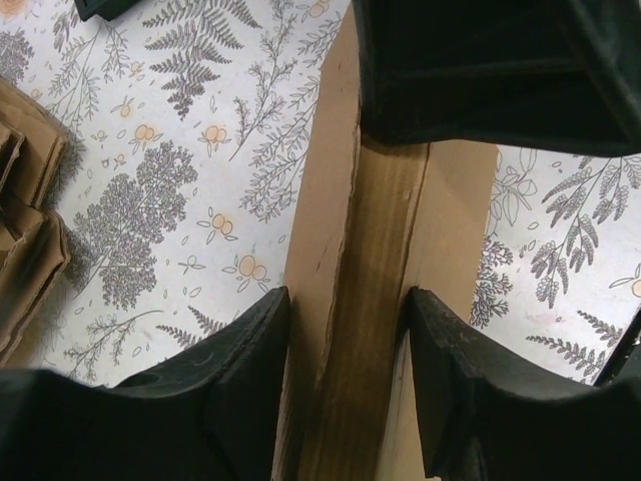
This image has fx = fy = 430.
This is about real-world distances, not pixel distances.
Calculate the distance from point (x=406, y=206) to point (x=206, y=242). 186 mm.
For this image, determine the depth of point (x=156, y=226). 306 mm.
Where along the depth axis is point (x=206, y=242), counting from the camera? 289 mm.
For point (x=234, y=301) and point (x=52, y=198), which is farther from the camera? Point (x=52, y=198).
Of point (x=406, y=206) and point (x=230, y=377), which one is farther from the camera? Point (x=406, y=206).
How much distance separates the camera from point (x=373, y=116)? 121 mm.
